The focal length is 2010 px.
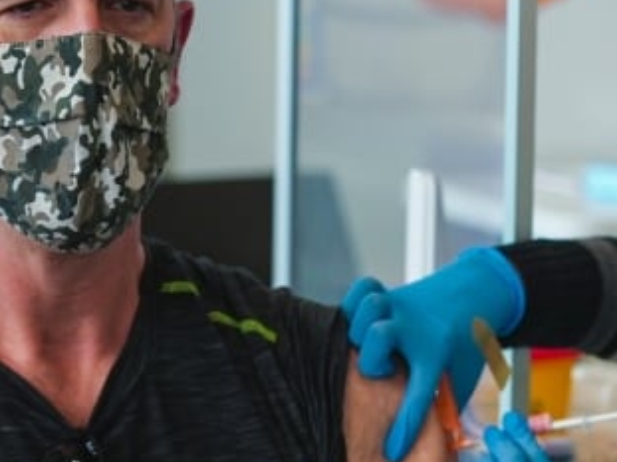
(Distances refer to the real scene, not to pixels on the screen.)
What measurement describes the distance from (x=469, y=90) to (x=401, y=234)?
18 centimetres

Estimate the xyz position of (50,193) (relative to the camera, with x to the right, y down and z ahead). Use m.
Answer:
(-0.19, -0.03, 1.48)

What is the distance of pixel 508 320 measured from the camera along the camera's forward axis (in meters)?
1.95

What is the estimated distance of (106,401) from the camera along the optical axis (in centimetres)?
155

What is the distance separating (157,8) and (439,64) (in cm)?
73

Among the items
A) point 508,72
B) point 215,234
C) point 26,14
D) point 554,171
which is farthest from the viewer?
point 554,171

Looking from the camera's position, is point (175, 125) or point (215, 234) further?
point (175, 125)

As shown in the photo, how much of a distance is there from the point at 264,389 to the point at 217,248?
4.74ft

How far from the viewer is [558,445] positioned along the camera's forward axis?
2.20 meters

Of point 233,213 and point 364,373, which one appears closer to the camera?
point 364,373

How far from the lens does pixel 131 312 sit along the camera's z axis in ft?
5.31

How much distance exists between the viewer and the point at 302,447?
159 cm

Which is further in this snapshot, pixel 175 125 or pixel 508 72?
pixel 175 125

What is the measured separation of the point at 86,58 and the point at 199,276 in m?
0.28

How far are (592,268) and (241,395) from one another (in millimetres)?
568

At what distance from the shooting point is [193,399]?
62.1 inches

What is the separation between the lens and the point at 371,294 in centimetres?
181

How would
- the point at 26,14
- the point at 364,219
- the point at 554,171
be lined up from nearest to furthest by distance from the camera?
the point at 26,14, the point at 364,219, the point at 554,171

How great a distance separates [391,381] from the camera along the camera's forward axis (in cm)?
171

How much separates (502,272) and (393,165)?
417 millimetres

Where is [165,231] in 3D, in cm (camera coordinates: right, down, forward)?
(-21, 0, 301)

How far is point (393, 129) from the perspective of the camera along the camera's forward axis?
2.39m

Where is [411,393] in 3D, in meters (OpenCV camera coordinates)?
(0.09, 0.14, 1.69)
